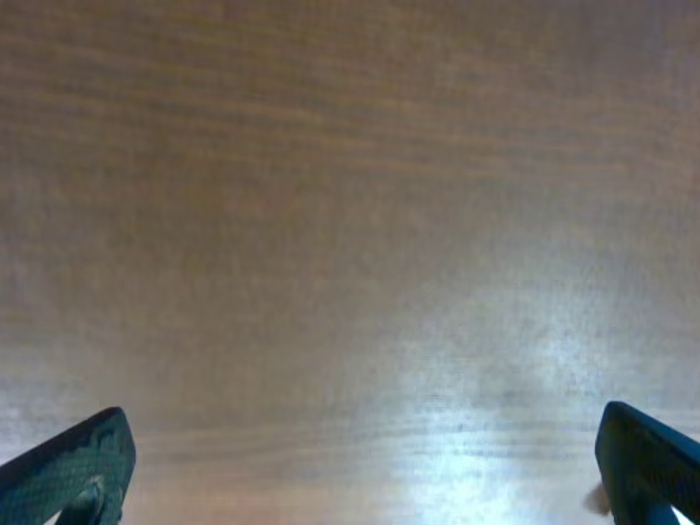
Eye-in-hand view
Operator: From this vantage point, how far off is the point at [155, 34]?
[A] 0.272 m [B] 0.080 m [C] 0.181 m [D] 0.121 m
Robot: C
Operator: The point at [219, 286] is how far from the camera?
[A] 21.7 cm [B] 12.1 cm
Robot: A
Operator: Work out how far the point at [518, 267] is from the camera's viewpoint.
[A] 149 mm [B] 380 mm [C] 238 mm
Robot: C
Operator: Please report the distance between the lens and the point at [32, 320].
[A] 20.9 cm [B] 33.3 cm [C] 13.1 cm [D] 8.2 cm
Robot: A
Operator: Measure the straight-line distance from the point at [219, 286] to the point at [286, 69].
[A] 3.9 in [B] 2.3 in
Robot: A
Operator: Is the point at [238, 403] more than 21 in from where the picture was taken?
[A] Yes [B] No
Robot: B
